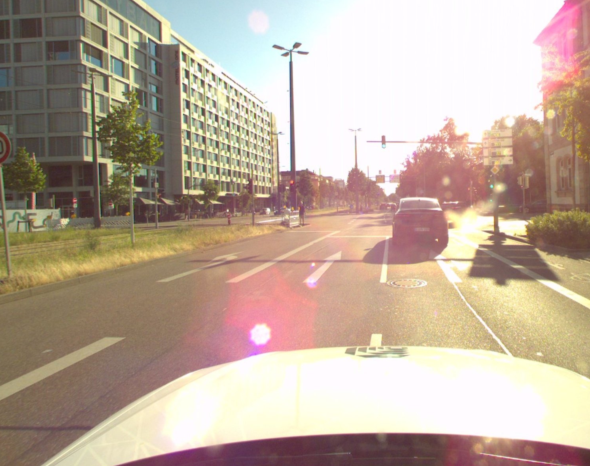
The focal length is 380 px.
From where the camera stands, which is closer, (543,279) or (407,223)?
(543,279)

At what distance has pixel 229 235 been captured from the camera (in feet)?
58.1

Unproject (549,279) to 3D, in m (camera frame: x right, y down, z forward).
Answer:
(4.92, 0.93, 6.70)

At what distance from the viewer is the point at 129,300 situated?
22.9 feet

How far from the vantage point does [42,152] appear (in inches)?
2230

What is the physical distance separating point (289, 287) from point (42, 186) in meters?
27.9

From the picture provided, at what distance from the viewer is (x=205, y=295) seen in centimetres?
706

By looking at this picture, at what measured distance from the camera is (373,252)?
11839 millimetres

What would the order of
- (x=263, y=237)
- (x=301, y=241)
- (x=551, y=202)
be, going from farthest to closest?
(x=551, y=202), (x=263, y=237), (x=301, y=241)

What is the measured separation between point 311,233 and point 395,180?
5782 cm

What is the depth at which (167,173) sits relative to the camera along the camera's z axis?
72686 millimetres

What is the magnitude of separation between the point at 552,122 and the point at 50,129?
58.9 metres

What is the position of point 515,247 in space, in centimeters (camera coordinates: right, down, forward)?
(706, 52, 1123)

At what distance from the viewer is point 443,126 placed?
69433 mm

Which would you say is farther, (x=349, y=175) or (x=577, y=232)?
(x=349, y=175)

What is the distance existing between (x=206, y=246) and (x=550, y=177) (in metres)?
21.4

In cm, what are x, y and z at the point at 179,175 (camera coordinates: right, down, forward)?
(-1969, -1023, 7319)

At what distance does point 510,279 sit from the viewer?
692cm

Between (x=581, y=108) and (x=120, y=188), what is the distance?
5532cm

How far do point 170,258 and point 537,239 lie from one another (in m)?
11.9

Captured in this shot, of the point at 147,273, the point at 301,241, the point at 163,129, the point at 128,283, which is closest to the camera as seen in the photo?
the point at 128,283

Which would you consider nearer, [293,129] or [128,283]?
[128,283]

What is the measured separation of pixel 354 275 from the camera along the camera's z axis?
26.9 ft
